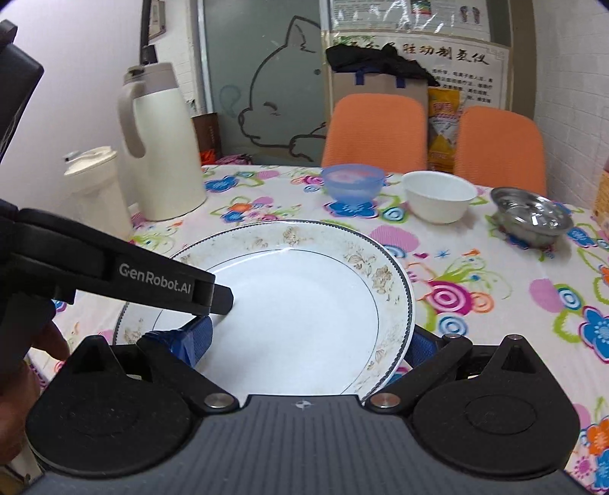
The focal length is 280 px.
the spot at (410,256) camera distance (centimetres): 31
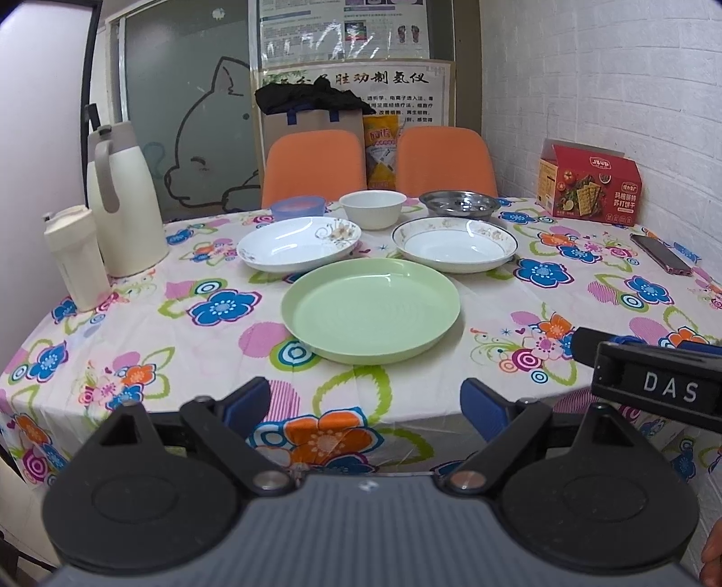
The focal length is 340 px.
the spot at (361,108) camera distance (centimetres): 124
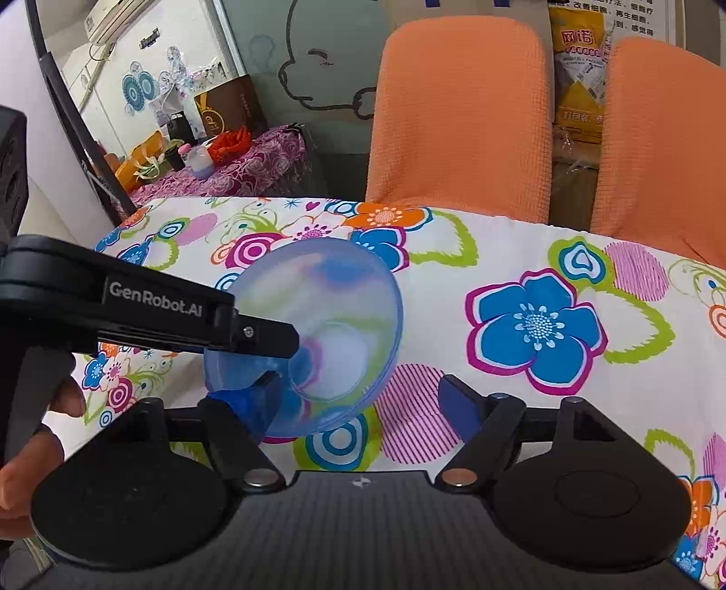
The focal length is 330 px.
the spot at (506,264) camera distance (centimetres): 21
